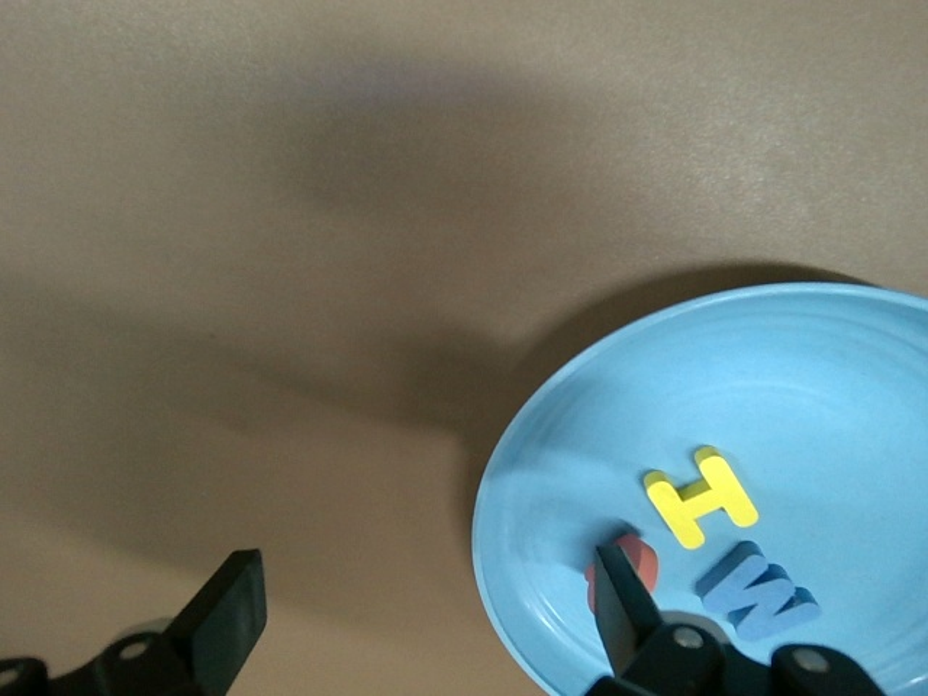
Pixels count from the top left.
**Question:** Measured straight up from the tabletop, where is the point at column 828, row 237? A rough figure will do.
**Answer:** Roughly 0 centimetres

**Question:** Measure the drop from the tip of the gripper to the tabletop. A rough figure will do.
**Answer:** Roughly 6 centimetres

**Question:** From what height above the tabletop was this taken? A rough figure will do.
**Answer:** Roughly 19 centimetres

